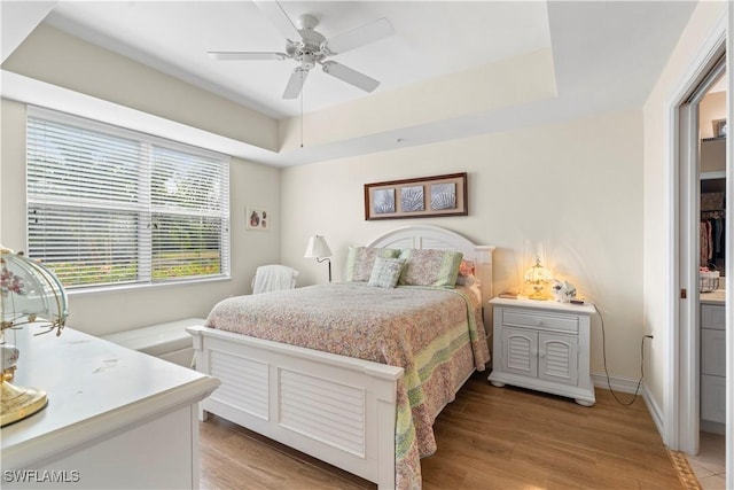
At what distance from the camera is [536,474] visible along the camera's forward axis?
1.77m

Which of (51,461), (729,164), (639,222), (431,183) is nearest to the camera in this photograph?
(51,461)

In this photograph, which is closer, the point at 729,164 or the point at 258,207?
the point at 729,164

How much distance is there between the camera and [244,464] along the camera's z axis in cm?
188

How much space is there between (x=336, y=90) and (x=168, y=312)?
2.75m

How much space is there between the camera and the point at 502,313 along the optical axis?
283cm

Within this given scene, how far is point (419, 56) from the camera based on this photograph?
2.59 meters

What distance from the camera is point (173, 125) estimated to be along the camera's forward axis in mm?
3000

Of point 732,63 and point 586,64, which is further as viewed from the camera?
point 586,64

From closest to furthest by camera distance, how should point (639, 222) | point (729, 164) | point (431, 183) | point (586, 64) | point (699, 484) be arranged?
point (729, 164), point (699, 484), point (586, 64), point (639, 222), point (431, 183)

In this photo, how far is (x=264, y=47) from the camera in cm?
247

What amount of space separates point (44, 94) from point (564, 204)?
4.14 m

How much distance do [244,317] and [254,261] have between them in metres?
2.30

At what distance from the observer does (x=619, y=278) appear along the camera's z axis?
278 centimetres

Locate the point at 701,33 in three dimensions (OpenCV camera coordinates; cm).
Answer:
(154, -97, 155)

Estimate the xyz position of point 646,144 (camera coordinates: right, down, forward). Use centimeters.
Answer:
(217, -78, 262)

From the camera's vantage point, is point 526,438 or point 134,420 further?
point 526,438

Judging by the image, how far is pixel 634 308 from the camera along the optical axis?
2.72 m

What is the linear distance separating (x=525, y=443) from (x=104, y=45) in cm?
392

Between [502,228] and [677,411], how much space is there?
1777 mm

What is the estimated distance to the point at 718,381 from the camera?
2031 millimetres

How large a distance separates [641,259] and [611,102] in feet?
4.14

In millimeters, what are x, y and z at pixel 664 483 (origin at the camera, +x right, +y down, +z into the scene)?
(1496, 1199, 1690)
